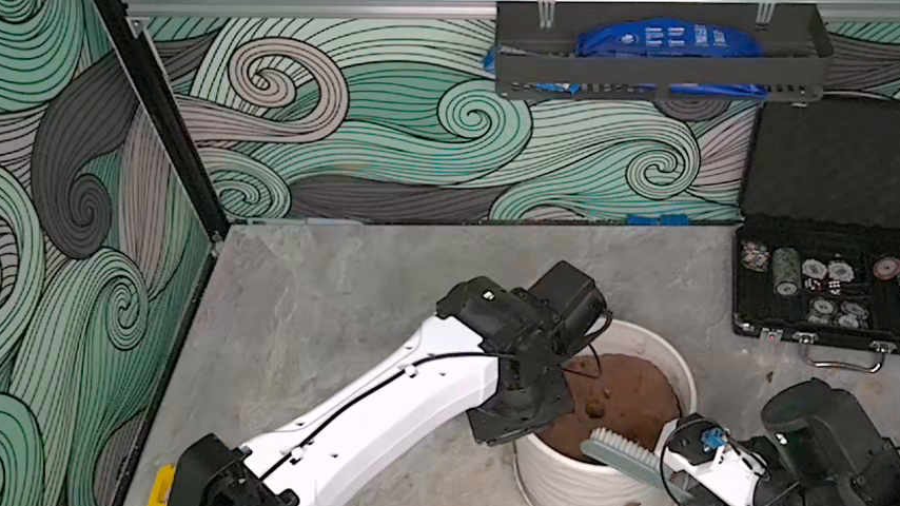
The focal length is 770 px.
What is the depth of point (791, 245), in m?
1.176
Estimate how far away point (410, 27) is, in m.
1.025
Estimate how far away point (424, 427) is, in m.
0.532
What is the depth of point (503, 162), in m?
1.193
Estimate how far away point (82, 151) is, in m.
0.924
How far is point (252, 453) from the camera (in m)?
0.470
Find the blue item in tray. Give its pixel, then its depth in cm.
(690, 38), 94.0 cm
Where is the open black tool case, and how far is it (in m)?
(839, 258), 1.177 m
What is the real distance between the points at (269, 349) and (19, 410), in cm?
31.3
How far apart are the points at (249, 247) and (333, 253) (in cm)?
13.8
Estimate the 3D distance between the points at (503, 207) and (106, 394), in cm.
62.3
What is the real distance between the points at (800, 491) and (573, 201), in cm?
72.1
